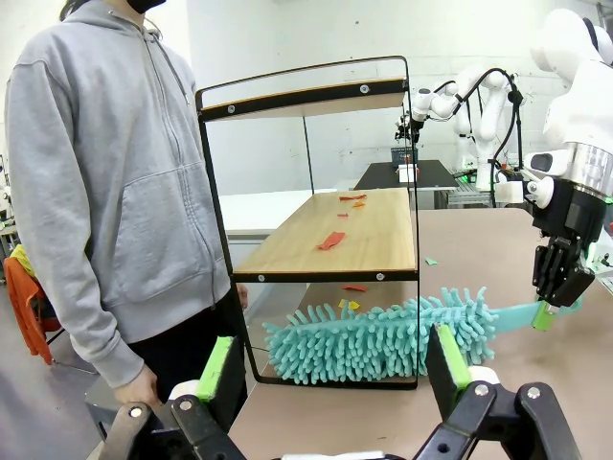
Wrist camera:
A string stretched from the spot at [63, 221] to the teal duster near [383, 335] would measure 41.4 centimetres.
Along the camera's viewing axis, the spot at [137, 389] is 43.7 centimetres out.
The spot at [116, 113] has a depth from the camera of 42.5 centimetres.
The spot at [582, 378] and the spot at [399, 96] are 40.7 centimetres apart.
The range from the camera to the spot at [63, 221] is 36.4 centimetres.
